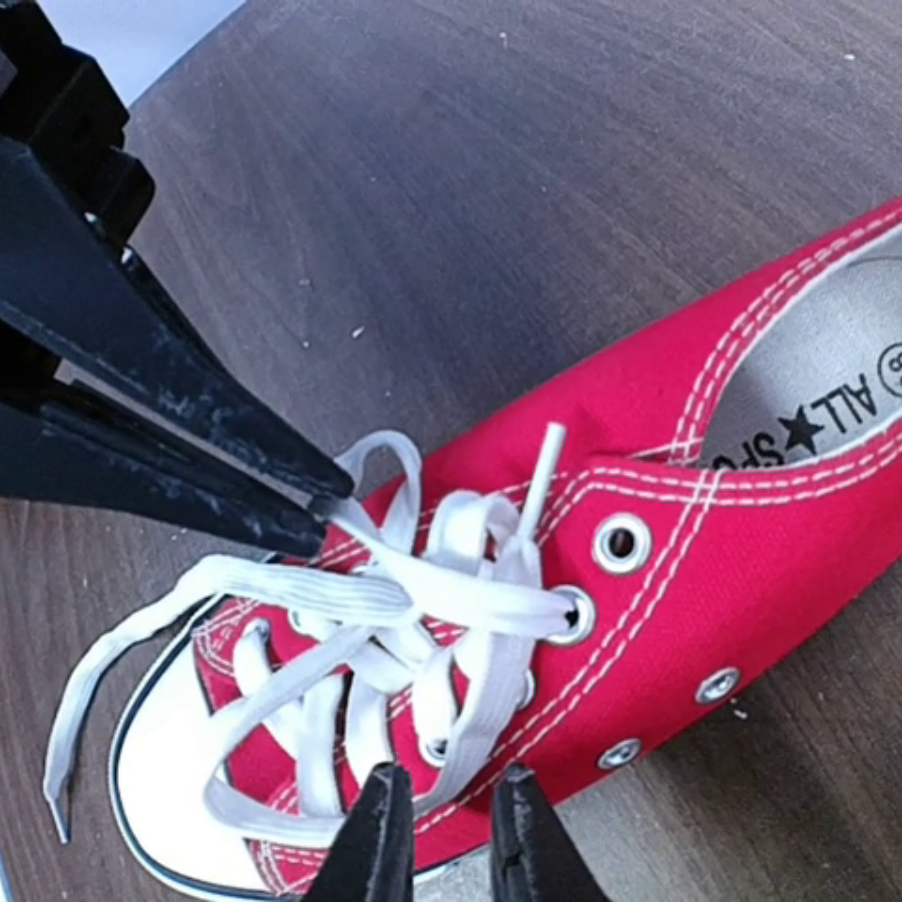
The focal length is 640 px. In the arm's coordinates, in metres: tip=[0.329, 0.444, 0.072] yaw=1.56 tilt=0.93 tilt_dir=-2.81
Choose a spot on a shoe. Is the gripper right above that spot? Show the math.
Shoe: pixel (566, 583)
Going straight down, the gripper lands at: (460, 786)
Error right in the image ≈ 0.020 m
Error up in the image ≈ 0.033 m
Image right, in the arm's axes = (cos(yaw), sin(yaw)) = (cos(1.56), sin(1.56)) = (0.011, 1.000)
Image up, in the arm's axes = (-sin(yaw), cos(yaw)) = (-1.000, 0.011)
Move = error right × image right + error up × image up = 0.020 × (0.011, 1.000) + 0.033 × (-1.000, 0.011) = (-0.033, 0.020) m
Goal = tip + move = (0.329, 0.444) + (-0.033, 0.020) = (0.296, 0.464) m
Distance to move = √((-0.033)² + 0.020²) = 0.039 m
Lined up (within 0.02 m)? 0.039 ≥ 0.02, so no
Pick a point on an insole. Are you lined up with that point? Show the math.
Insole: pixel (874, 327)
Going straight down, the gripper lands at: (460, 786)
Error right in the image ≈ 0.091 m
Error up in the image ≈ 0.082 m
Image right, in the arm's axes = (cos(yaw), sin(yaw)) = (cos(1.56), sin(1.56)) = (0.011, 1.000)
Image up, in the arm's axes = (-sin(yaw), cos(yaw)) = (-1.000, 0.011)
Move = error right × image right + error up × image up = 0.091 × (0.011, 1.000) + 0.082 × (-1.000, 0.011) = (-0.081, 0.092) m
Goal = tip + move = (0.329, 0.444) + (-0.081, 0.092) = (0.248, 0.536) m
Distance to move = √((-0.081)² + 0.092²) = 0.123 m
Lined up (within 0.02 m)? 0.123 ≥ 0.02, so no
